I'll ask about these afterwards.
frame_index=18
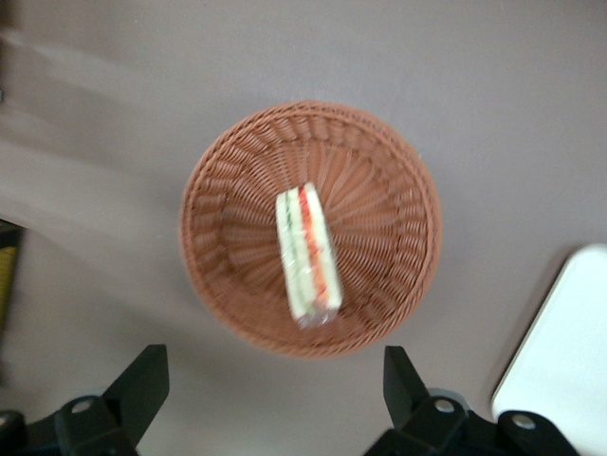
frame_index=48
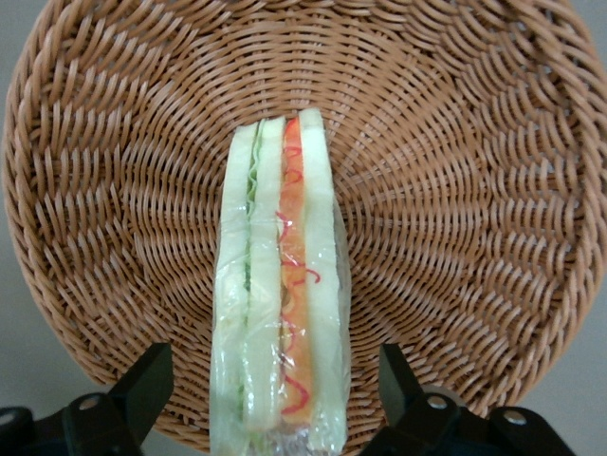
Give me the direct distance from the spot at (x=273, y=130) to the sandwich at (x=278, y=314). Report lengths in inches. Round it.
4
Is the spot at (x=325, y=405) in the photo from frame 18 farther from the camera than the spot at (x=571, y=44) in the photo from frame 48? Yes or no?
Yes.
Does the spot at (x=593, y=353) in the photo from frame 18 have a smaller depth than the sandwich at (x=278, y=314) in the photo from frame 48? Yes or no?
No.
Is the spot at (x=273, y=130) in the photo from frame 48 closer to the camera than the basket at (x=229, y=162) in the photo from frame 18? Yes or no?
Yes.
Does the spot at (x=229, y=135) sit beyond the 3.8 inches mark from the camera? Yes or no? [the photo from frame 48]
Yes.
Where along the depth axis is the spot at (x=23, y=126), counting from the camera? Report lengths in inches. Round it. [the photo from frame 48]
7
